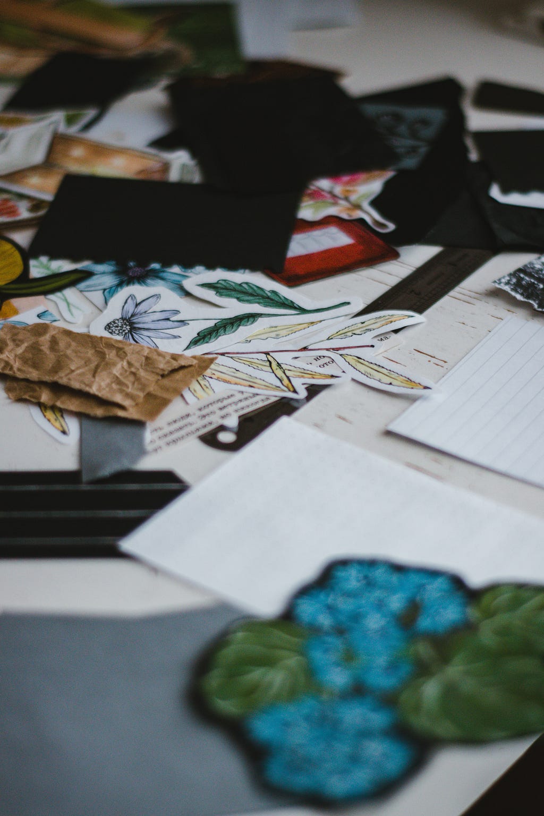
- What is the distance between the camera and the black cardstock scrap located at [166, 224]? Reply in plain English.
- Estimated at 47.1 centimetres.
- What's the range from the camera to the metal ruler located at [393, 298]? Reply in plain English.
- 42.9 centimetres from the camera.
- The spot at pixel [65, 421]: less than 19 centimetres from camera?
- No
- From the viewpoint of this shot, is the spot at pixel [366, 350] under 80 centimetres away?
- Yes
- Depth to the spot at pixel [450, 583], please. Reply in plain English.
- It's 32.0 centimetres away.
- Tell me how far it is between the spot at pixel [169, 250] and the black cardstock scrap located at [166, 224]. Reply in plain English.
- approx 2.0 centimetres
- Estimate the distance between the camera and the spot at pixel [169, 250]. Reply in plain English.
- It's 45.6 centimetres away.
